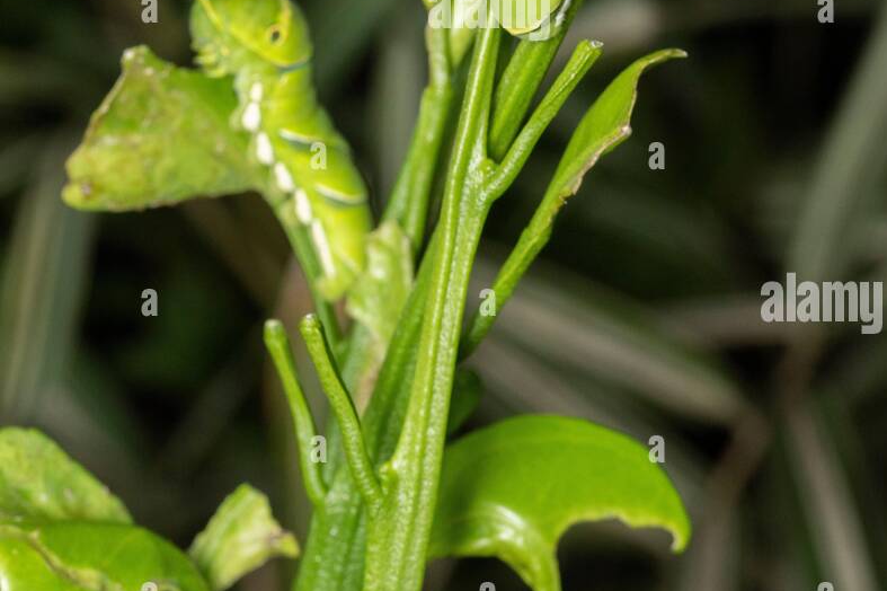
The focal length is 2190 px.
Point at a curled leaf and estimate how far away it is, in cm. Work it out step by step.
Location: (546, 494)
Edges: (438, 508), (671, 482)
Size in pixels = sqrt((671 - 438)**2 + (508 - 482)**2) = 234 px
Physical size ~ 2.0 cm
Depth = focal length * physical size / size in pixels = 2190 * 2.0 / 234 = 18.7 cm
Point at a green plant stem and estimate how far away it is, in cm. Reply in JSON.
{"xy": [422, 430], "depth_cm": 17.6}
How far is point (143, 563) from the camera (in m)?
0.19
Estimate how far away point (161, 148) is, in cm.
19.8
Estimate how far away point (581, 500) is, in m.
0.19
